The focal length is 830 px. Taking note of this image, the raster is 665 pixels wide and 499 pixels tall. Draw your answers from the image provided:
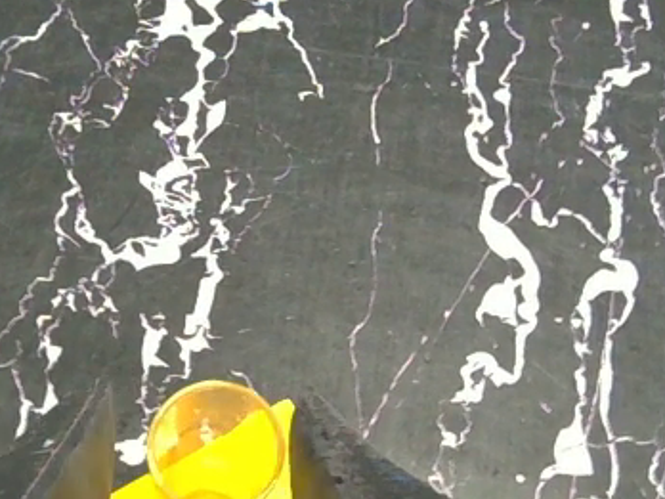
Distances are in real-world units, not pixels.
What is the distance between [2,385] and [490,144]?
22.2 cm

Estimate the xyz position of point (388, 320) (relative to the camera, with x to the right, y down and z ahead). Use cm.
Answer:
(2.0, 2.7, 32.2)

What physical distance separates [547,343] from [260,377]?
0.365 ft

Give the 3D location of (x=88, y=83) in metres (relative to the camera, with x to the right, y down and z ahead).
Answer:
(-0.104, -0.071, 0.346)

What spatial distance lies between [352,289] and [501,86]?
0.121m

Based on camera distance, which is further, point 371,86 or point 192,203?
point 371,86

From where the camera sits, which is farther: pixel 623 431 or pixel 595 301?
pixel 595 301

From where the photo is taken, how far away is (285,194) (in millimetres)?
339

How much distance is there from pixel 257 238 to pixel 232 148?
42 millimetres

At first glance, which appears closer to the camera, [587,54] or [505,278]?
[505,278]

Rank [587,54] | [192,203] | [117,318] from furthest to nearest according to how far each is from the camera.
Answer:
1. [587,54]
2. [192,203]
3. [117,318]

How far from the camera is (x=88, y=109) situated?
0.340 meters

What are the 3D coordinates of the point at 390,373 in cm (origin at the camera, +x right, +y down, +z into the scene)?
(2.1, 4.7, 31.3)

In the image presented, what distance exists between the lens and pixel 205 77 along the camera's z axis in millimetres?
357

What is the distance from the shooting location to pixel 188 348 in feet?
0.992

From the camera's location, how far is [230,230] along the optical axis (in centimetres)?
32.7

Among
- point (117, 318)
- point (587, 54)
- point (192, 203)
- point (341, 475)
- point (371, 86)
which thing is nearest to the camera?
point (341, 475)

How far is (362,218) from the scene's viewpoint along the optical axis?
1.115 feet

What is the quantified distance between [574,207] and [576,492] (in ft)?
0.385

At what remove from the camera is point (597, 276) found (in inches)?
13.65

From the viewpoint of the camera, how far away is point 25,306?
0.298 meters

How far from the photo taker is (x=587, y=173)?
1.206ft

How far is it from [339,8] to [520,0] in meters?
0.085
